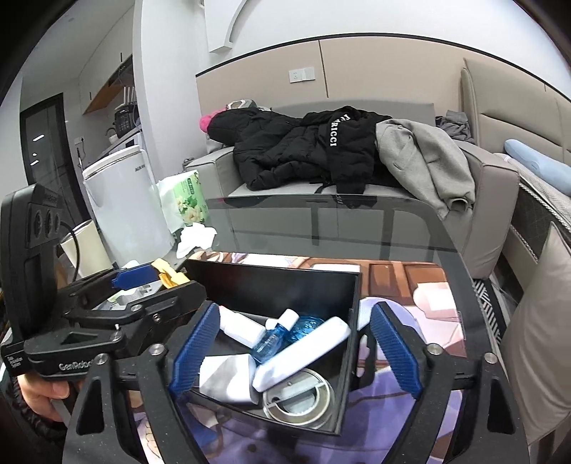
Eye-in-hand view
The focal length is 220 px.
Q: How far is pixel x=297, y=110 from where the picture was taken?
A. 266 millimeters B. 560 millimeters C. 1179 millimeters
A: C
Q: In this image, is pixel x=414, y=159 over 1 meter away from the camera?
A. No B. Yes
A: A
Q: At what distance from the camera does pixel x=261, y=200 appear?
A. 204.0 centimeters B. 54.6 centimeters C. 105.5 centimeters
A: B
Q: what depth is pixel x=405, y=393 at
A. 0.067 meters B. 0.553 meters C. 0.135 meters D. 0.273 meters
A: C
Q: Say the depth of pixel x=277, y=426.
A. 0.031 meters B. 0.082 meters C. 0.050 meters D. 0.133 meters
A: B
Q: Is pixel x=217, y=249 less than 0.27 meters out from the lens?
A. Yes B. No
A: B
